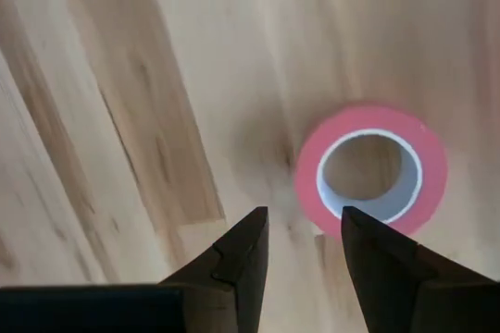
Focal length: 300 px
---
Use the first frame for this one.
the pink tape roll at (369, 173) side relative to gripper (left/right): right
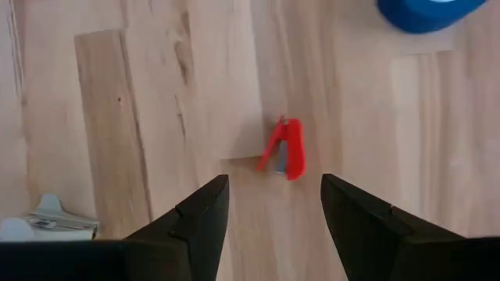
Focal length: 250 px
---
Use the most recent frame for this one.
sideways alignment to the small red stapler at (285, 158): 0.010 m to the right
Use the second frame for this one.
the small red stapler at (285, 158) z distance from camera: 0.167 m
